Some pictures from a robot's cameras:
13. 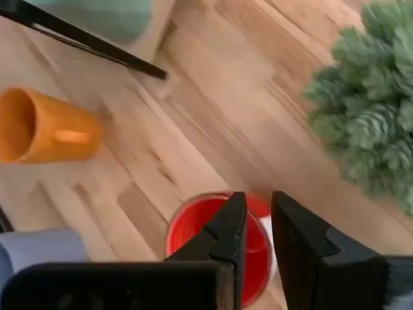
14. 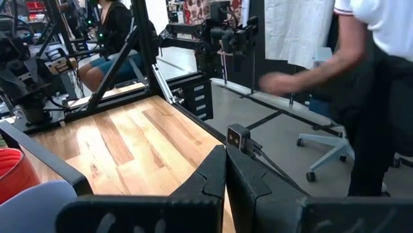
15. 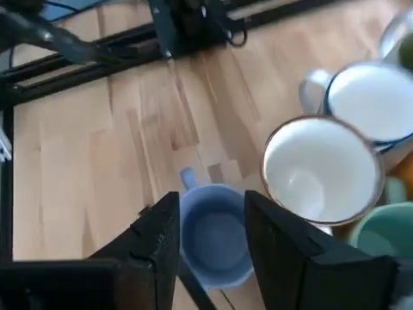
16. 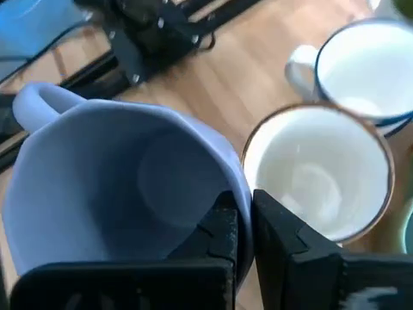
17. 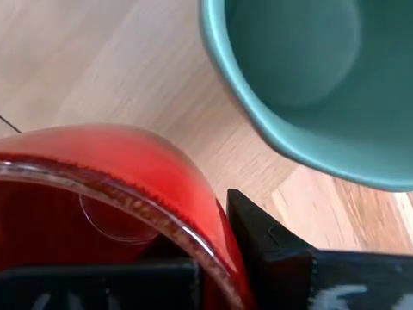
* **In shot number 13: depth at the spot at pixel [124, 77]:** 39.1 cm
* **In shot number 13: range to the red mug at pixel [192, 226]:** 22.8 cm
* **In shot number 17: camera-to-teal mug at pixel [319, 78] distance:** 14.7 cm
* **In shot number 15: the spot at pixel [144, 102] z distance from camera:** 46.5 cm
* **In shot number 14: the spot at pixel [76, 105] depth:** 69.0 cm
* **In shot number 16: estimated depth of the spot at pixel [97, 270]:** 3.5 cm
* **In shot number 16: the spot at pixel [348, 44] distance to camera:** 20.8 cm
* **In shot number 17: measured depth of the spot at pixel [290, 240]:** 6.8 cm
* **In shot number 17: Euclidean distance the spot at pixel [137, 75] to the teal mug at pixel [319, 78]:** 9.4 cm
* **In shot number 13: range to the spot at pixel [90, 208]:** 40.3 cm
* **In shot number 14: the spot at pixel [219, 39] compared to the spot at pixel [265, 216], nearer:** The spot at pixel [265, 216]
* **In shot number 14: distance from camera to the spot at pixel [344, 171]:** 137.9 cm
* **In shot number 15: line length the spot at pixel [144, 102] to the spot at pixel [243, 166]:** 19.9 cm
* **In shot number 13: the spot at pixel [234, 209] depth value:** 8.6 cm
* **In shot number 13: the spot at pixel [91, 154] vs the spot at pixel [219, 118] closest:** The spot at pixel [219, 118]
